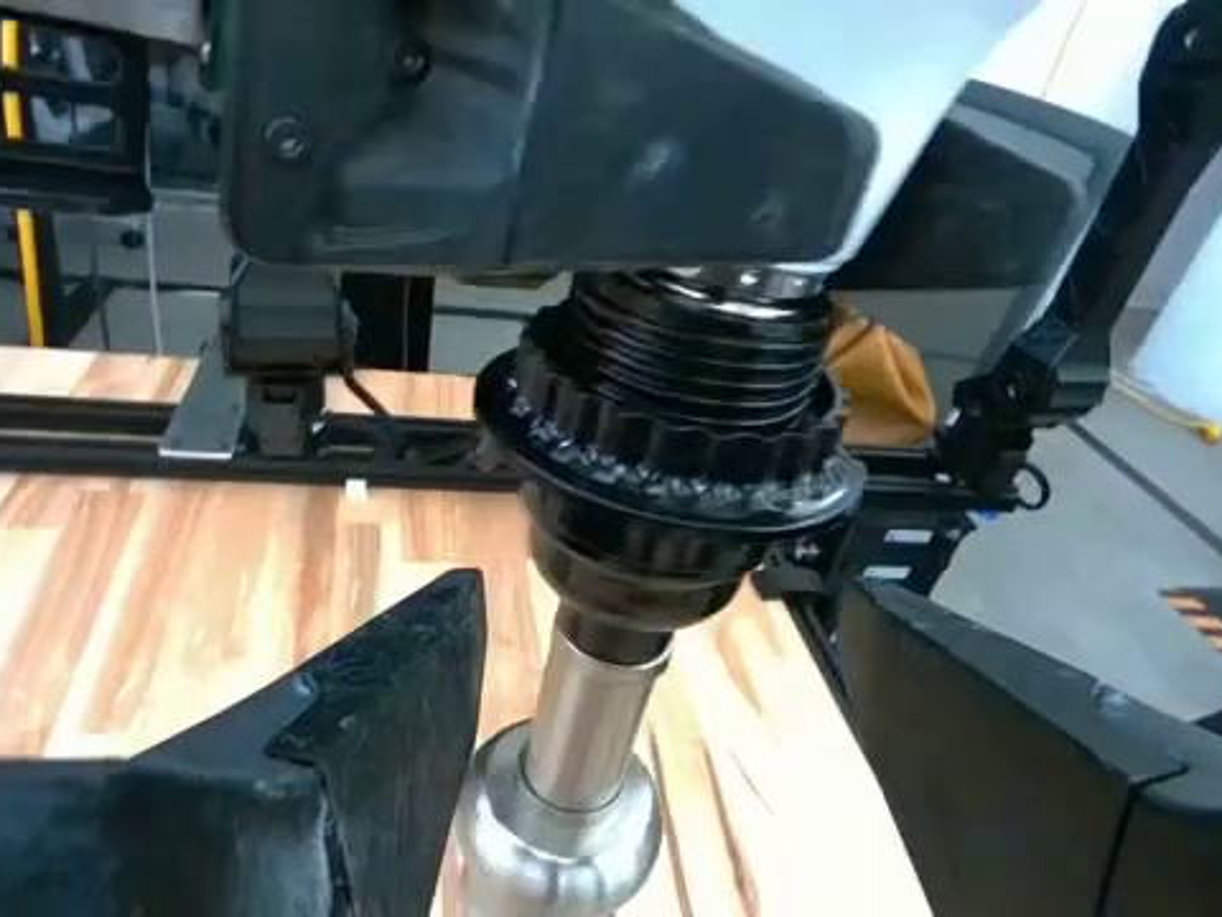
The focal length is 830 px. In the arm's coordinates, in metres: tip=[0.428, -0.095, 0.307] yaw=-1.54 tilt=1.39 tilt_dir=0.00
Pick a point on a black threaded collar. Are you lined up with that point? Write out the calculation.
Black threaded collar: at (678, 406)
Spot straight below the gripper: (641, 610)
Gap right in the picture ≈ -0.001 m
Gap up in the picture ≈ 0.004 m
Picture right, in the arm's axes = (cos(yaw), sin(yaw)) = (cos(-1.54), sin(-1.54)) = (0.031, -1.000)
Picture up, in the arm's axes = (-sin(yaw), cos(yaw)) = (1.000, 0.031)
Move = gap right * picture right + gap up * picture up = -0.001 * (0.031, -1.000) + 0.004 * (1.000, 0.031) = (0.004, 0.001) m
New position = tip + move = (0.428, -0.095) + (0.004, 0.001) = (0.432, -0.094) m
Distance to move = sqrt(0.004^2 + 0.001^2) = 0.004 m
Lined up (within 0.02 m)? 0.004 < 0.02, so yes
